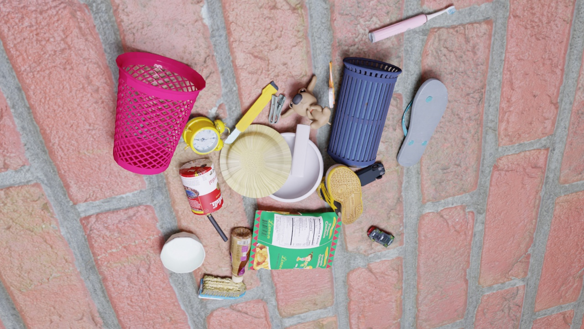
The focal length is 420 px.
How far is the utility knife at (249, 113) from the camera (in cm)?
102.9
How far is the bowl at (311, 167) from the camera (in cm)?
108.0
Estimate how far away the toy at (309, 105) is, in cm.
101.2
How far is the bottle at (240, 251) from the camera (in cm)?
119.1
